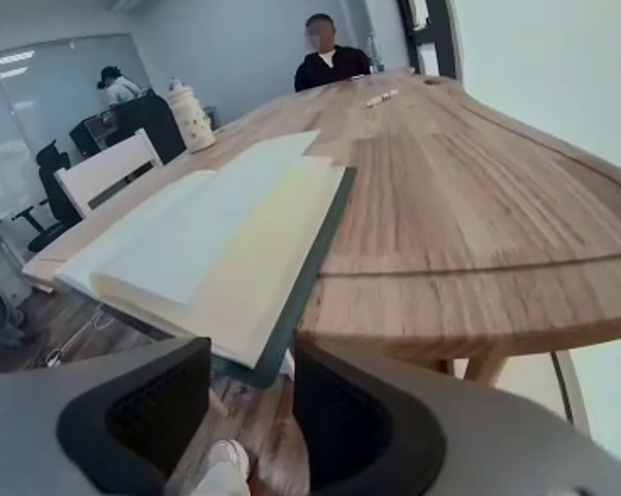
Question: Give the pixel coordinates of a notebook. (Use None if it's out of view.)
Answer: (217, 236)

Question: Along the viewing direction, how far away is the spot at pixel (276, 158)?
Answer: Around 22.5 centimetres.

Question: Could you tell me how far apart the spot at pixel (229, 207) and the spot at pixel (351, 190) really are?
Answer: Around 10.4 centimetres, point to point.

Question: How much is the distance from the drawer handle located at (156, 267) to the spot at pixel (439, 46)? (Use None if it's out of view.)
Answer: None

